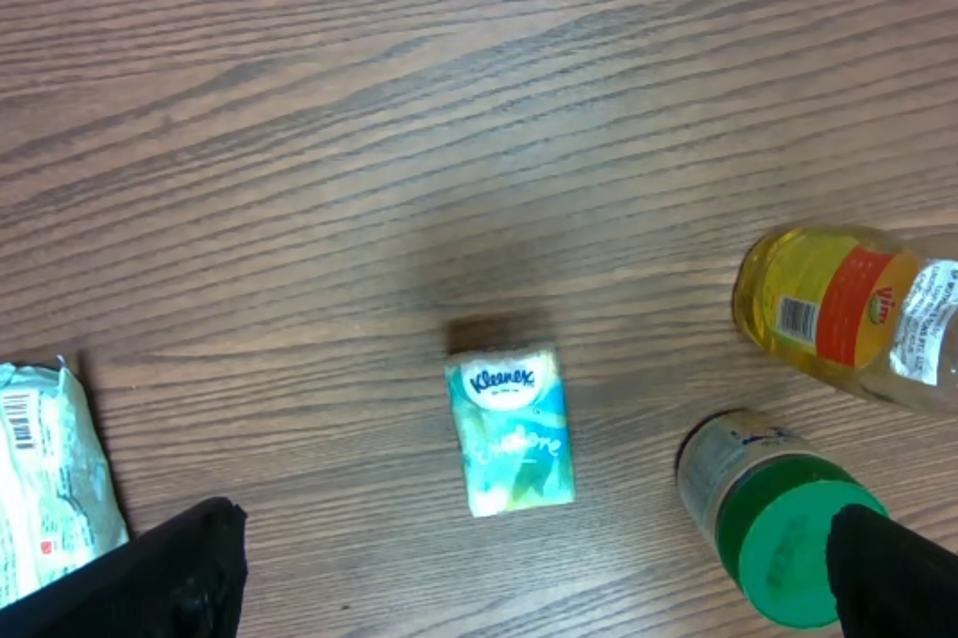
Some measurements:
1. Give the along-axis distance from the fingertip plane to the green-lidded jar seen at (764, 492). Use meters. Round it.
Estimated 0.11 m.
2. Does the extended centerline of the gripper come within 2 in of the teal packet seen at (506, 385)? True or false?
False.
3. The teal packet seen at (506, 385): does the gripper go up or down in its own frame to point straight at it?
In the gripper frame, pointing straight at the teal packet seen at (506, 385) requires the gripper to move down.
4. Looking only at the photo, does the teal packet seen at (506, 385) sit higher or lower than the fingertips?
The teal packet seen at (506, 385) is higher in the photo.
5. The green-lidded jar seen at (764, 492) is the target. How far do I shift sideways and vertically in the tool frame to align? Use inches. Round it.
The gripper should go 3 in right and 3 in down.
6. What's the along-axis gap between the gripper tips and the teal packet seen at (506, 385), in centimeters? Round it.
That'd be 15 cm.
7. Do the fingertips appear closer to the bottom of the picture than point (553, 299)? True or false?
True.
